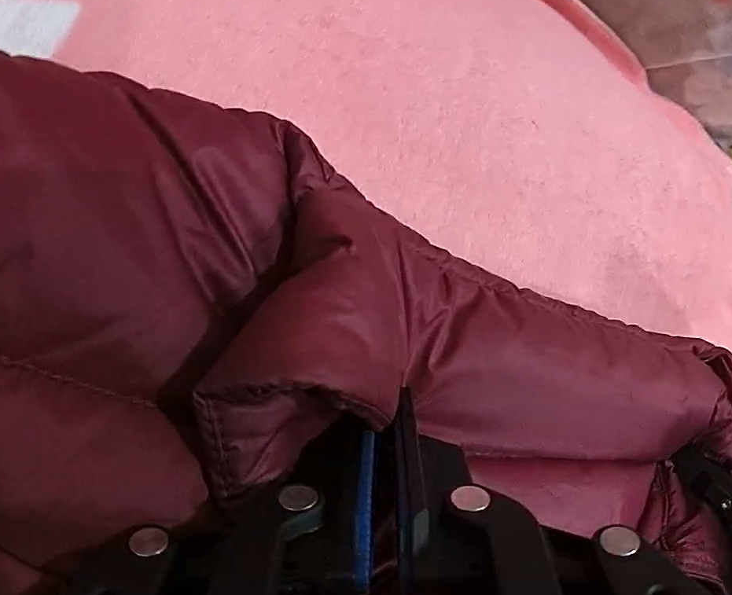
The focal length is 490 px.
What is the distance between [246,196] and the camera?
0.09 metres

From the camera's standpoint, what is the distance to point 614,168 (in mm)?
210

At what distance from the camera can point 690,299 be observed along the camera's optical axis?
8.72 inches

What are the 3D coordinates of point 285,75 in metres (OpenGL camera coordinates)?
(-0.026, 0.069, -0.138)

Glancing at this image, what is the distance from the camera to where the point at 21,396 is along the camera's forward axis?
0.216 feet

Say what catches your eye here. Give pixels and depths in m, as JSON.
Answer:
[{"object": "dark red quilted puffer jacket", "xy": [26, 258], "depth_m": 0.067}, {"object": "pink blanket", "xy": [383, 69], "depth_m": 0.159}]

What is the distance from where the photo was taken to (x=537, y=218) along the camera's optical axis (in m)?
0.17

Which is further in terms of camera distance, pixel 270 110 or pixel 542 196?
pixel 542 196

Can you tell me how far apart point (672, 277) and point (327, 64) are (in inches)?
7.76

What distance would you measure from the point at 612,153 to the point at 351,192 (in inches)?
6.87

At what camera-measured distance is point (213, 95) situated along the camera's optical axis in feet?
0.41

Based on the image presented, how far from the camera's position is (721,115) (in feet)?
1.09

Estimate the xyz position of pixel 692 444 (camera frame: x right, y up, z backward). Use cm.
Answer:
(13.9, -6.5, -16.7)

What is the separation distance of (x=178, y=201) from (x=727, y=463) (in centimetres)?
23.3

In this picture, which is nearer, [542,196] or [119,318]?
[119,318]

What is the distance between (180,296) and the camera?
84 millimetres
